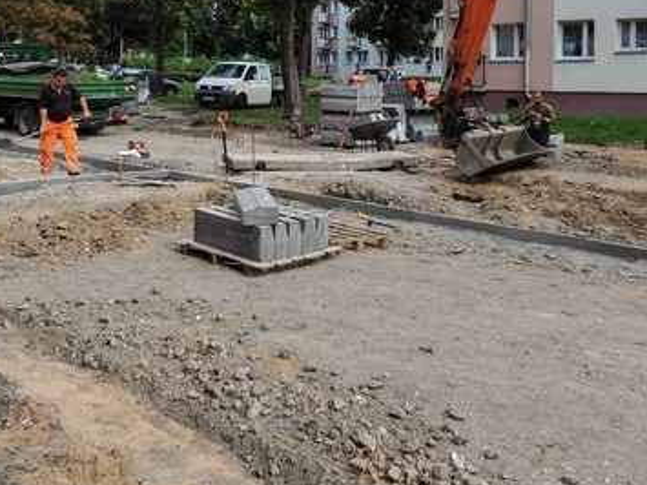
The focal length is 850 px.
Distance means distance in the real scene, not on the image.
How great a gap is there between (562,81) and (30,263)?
2328 cm

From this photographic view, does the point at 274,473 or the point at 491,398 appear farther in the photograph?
the point at 491,398

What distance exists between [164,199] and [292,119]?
1301 cm

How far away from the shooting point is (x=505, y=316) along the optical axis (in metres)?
6.63

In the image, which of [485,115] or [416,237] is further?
[485,115]

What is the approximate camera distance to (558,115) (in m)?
27.1

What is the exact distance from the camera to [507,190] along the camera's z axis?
1250cm

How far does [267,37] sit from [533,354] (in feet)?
200

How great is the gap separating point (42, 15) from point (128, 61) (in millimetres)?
18571

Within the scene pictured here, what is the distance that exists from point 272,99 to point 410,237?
23.3m

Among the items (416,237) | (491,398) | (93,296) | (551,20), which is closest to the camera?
(491,398)

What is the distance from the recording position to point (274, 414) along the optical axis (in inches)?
181

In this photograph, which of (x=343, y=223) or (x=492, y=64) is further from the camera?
(x=492, y=64)

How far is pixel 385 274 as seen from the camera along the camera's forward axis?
7875mm

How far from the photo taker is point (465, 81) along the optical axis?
45.9 ft

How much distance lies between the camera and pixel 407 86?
2046cm

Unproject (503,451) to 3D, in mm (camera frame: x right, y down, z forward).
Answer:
(879, 1008, 4233)

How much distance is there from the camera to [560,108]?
1099 inches

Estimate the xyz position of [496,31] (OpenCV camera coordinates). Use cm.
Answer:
(615, -748, 2964)

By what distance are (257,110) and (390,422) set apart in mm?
26412

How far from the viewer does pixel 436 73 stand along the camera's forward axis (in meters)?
64.4

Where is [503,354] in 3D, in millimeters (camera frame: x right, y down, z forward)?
(1195, 733, 5702)

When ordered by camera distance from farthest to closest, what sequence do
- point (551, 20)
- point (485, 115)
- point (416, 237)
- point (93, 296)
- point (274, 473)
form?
point (551, 20) → point (485, 115) → point (416, 237) → point (93, 296) → point (274, 473)
